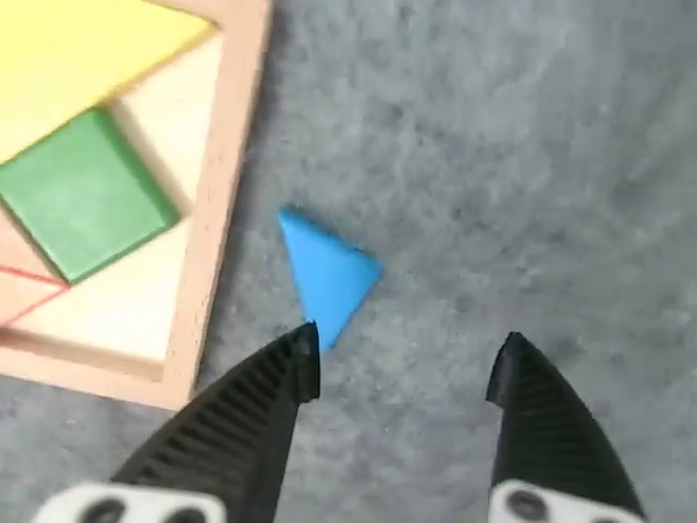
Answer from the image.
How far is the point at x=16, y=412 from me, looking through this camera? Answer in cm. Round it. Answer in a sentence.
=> The point at x=16, y=412 appears at a camera distance of 16 centimetres.
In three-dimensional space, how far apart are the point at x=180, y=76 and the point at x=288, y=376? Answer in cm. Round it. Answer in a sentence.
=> Measured point to point, the point at x=180, y=76 and the point at x=288, y=376 are 8 centimetres apart.
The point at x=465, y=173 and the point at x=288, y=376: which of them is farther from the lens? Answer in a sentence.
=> From the camera's viewpoint, the farther of the point at x=465, y=173 and the point at x=288, y=376 is the point at x=465, y=173.
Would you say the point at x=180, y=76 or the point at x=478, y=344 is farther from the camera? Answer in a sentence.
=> Between the point at x=180, y=76 and the point at x=478, y=344, the greater distance from the camera belongs to the point at x=478, y=344.
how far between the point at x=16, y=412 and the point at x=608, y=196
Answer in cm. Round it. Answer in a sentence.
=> Taking depth into account, the point at x=16, y=412 and the point at x=608, y=196 are 19 centimetres apart.
